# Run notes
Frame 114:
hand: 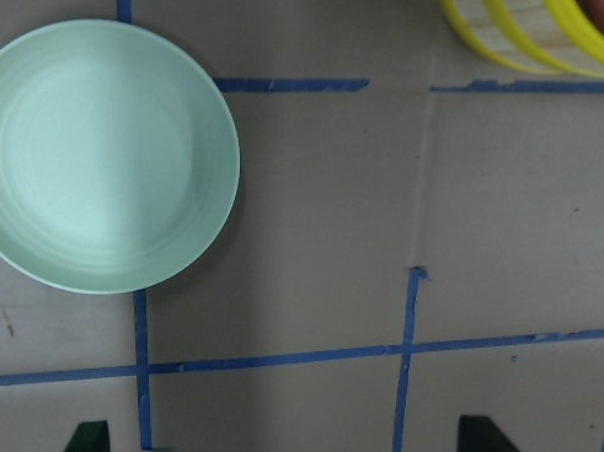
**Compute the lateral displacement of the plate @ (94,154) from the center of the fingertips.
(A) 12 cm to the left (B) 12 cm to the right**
A

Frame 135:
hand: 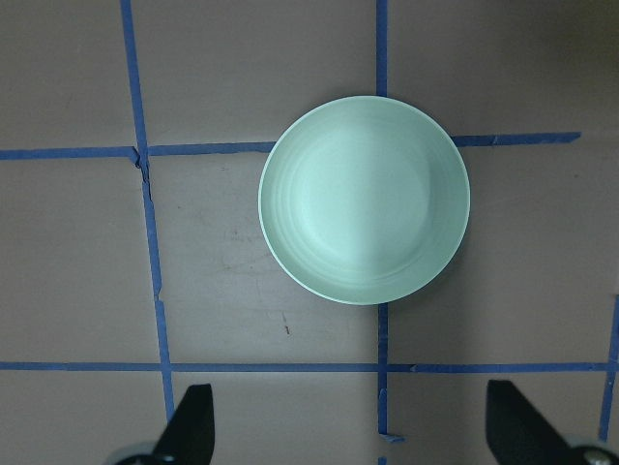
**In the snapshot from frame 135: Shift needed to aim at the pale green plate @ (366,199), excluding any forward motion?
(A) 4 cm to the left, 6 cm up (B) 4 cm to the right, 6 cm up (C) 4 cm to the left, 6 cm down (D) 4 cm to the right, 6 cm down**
B

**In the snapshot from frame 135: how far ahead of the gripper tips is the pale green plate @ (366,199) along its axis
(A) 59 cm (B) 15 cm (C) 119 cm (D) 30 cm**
D

